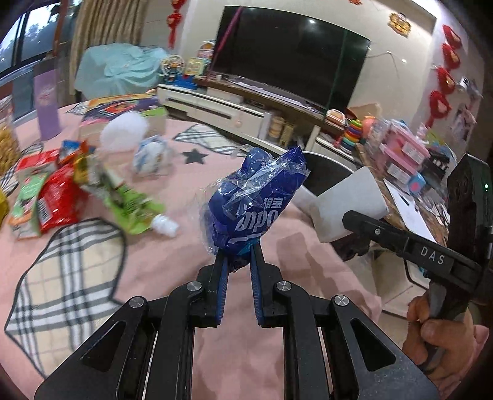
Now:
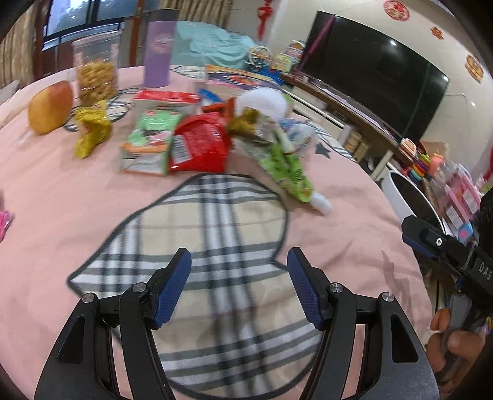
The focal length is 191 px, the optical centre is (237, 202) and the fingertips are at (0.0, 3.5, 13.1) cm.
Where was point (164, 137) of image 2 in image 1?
[32, 204]
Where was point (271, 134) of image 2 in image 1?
[99, 174]
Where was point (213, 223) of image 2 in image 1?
[66, 273]
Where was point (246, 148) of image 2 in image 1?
[93, 191]
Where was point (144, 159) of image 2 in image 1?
[22, 228]
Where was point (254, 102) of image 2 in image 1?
[113, 134]
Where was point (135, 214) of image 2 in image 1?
[23, 275]
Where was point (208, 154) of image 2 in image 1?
[59, 210]
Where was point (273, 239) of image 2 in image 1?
[109, 278]
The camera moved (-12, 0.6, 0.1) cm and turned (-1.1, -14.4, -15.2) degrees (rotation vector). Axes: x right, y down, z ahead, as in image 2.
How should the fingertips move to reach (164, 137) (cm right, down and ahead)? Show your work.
Same point in image 1: (32, 204)
Lens distortion: too large to triangulate
Depth by eye: about 16.8 cm
Right of the camera: about -7.1 cm
Down from the camera: about -6.3 cm
From the fingertips = (right, down, depth) - fingertips = (-7.1, -6.3, 16.8) - (0.0, 3.5, 13.1) = (-7.1, -9.8, 3.7) cm
If I closed now, would that point be between the fingertips? no
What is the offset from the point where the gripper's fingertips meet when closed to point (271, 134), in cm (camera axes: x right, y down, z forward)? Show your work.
Same point in image 1: (99, 174)
Lens distortion: too large to triangulate
Depth by eye: about 18.3 cm
Right of the camera: about 3.4 cm
Down from the camera: about -7.0 cm
From the fingertips = (right, down, depth) - fingertips = (3.4, -7.0, 18.3) - (0.0, 3.5, 13.1) = (3.4, -10.5, 5.2) cm
If I closed now, would that point be between the fingertips? no
